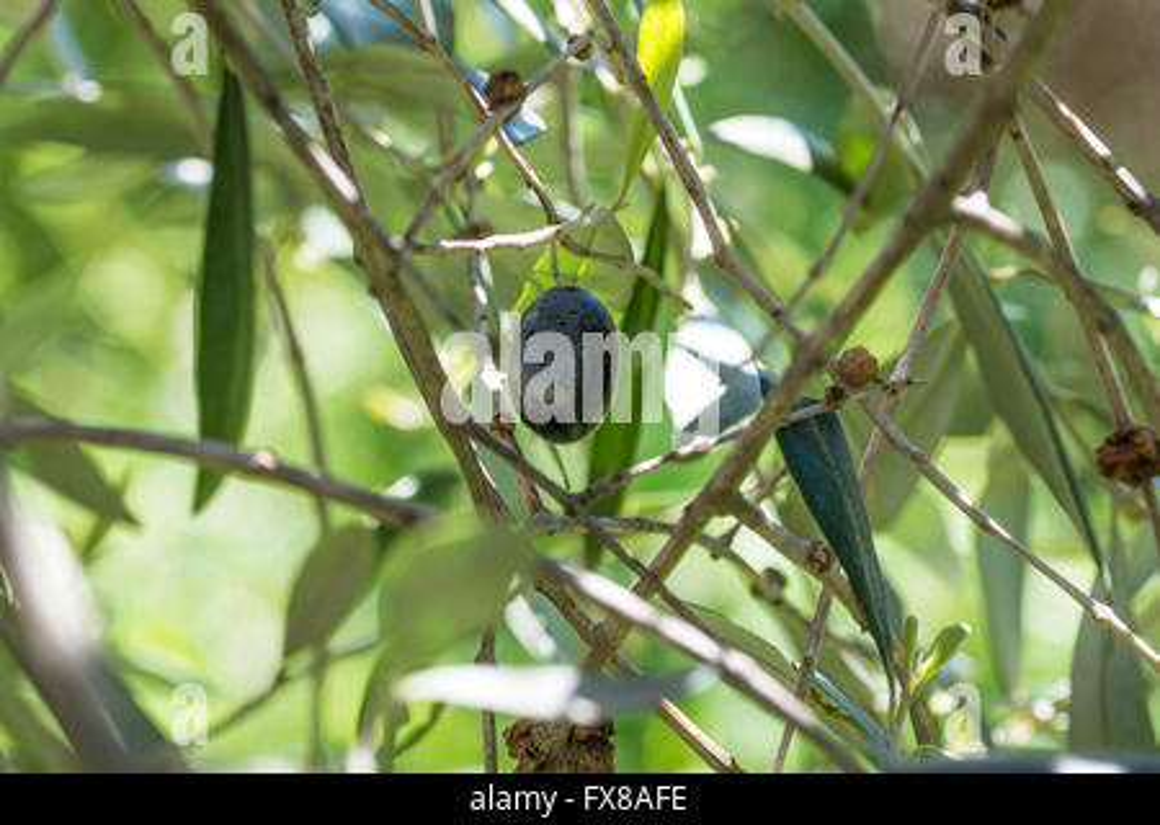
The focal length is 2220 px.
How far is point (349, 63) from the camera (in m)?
0.407
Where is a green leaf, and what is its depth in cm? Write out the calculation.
Location: (225, 290)
Edge pixels: (194, 511), (235, 78)
Size in the image = √((235 - 194)² + (511 - 78)²) = 435 px
Actual size ≈ 5.2 cm
Distance = focal length · actual size / size in the image = 2220 · 5.2 / 435 = 26.5 cm
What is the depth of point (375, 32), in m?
0.408
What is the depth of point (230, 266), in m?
0.269
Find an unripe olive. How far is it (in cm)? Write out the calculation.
Location: (573, 377)
Edge pixels: (558, 442), (568, 287)
Size in the image = √((568 - 558)² + (442 - 287)²) = 155 px
Actual size ≈ 2.1 cm
Distance = focal length · actual size / size in the image = 2220 · 2.1 / 155 = 30.1 cm
